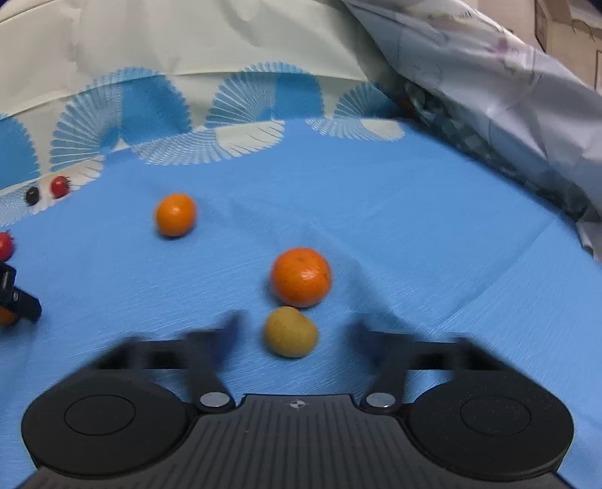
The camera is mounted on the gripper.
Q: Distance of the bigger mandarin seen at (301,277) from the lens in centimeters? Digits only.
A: 16
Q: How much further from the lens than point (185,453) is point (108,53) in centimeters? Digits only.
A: 26
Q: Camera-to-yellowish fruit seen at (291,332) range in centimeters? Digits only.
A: 14
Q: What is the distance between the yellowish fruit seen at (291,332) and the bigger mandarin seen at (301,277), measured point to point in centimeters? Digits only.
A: 3
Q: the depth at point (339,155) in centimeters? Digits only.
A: 38
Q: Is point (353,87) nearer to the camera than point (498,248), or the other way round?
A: point (498,248)
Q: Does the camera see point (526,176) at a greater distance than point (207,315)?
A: Yes
